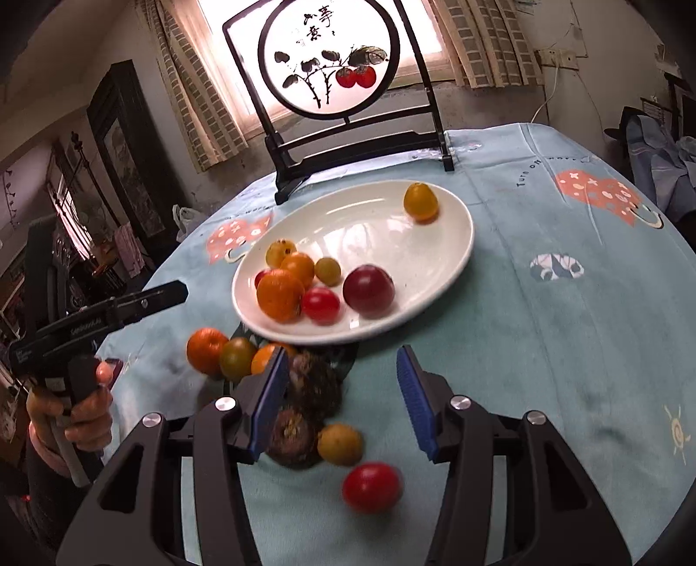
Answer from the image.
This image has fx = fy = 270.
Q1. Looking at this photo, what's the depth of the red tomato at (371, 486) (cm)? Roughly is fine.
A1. Estimated at 10 centimeters.

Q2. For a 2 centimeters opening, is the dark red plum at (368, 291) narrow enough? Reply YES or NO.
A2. NO.

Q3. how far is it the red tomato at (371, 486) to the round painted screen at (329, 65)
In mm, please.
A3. That's roughly 582 millimeters.

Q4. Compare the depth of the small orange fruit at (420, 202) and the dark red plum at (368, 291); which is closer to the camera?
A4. Looks like the dark red plum.

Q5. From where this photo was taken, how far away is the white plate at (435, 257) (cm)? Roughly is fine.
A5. 24 centimeters, roughly.

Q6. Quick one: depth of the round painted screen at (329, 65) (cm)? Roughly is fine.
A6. It's roughly 38 centimeters from the lens.

